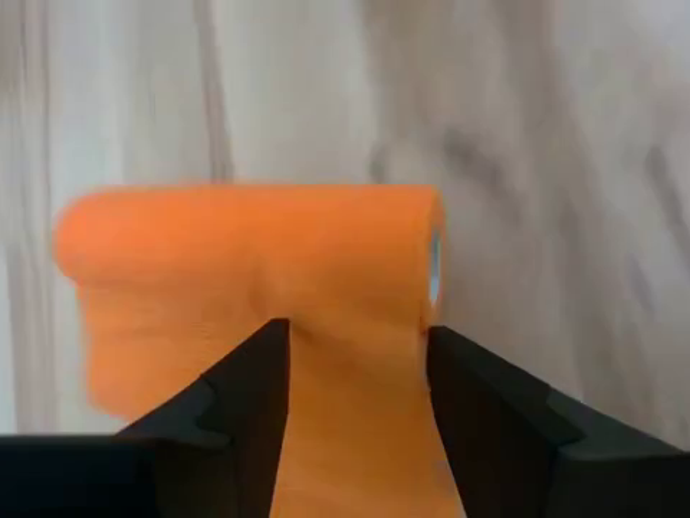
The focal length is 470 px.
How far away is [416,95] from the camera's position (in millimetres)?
138

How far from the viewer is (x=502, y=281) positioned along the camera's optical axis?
0.128m

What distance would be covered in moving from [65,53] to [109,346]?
124 mm

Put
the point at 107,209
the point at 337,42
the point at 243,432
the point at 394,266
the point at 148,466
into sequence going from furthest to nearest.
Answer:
the point at 337,42, the point at 107,209, the point at 394,266, the point at 243,432, the point at 148,466

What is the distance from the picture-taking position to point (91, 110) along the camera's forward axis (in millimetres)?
170

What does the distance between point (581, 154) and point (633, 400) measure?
0.207 ft

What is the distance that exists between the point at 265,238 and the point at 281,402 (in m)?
0.039

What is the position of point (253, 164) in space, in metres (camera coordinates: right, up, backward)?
(-0.030, 0.031, -0.150)

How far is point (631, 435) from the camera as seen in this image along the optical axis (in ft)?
0.206

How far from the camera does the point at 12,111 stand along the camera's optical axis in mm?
181

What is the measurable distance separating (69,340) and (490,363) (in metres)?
0.150

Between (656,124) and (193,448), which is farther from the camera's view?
(656,124)

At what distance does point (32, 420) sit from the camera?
6.49 inches

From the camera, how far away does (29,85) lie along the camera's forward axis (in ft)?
0.590

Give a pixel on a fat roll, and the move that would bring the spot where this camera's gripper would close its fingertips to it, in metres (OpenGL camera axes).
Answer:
(247,243), offset (-0.028, 0.023, -0.001)

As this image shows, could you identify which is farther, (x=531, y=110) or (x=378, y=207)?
(x=531, y=110)

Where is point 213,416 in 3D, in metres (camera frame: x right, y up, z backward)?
(-0.018, -0.021, -0.061)

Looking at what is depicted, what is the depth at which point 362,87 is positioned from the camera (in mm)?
143
